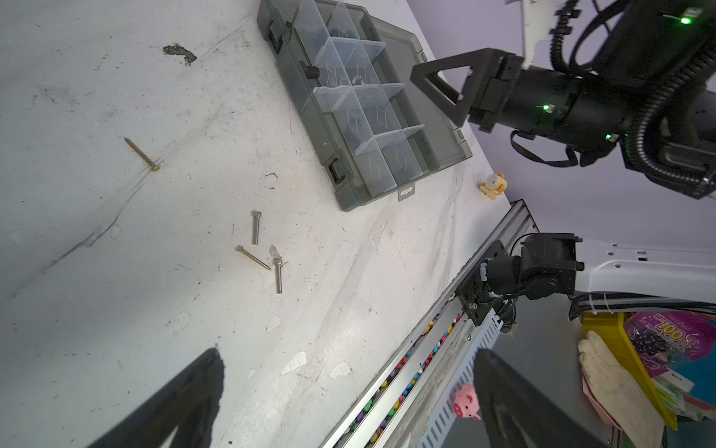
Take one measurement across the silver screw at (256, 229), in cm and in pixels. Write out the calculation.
Real size ≈ 3.6 cm
Opposite edges: (256, 211), (256, 245)
Apparent size = 245 − 211 = 34 px
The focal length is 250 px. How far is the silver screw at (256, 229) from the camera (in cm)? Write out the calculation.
Distance = focal length × real size / apparent size = 250 × 3.6 / 34 = 26.5 cm
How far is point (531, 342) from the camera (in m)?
0.522
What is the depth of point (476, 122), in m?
0.271
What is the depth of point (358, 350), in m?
0.313
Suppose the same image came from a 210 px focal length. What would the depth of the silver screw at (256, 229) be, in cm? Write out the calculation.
Distance = focal length × real size / apparent size = 210 × 3.6 / 34 = 22.2 cm
